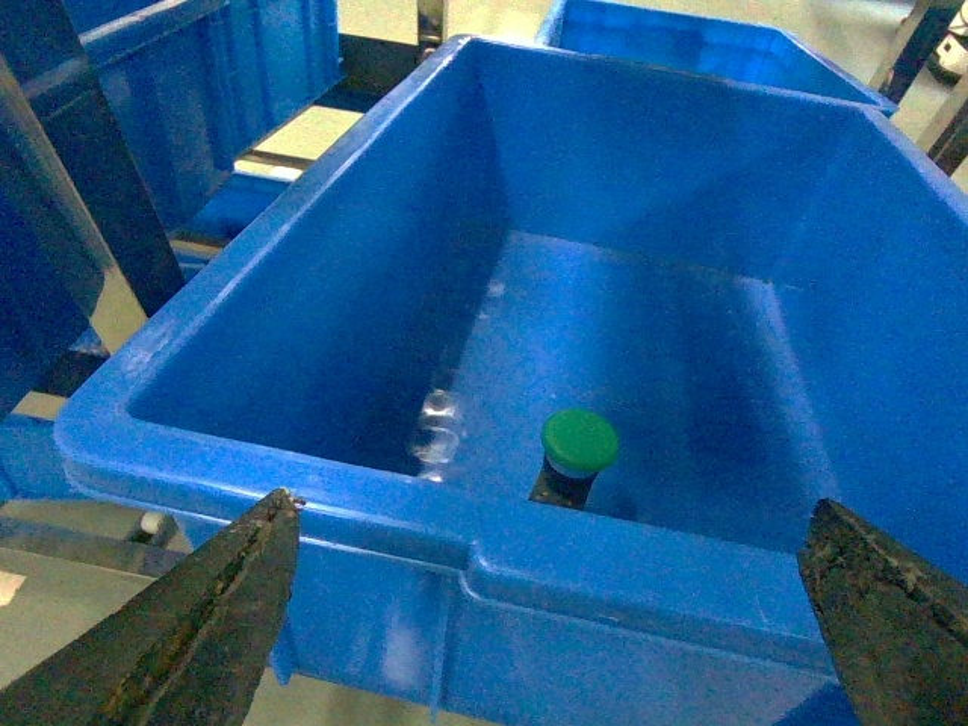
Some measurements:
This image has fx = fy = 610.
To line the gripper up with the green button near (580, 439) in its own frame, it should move 3 centimeters right and 11 centimeters down.
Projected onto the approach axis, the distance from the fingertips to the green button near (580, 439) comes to 16 centimeters.
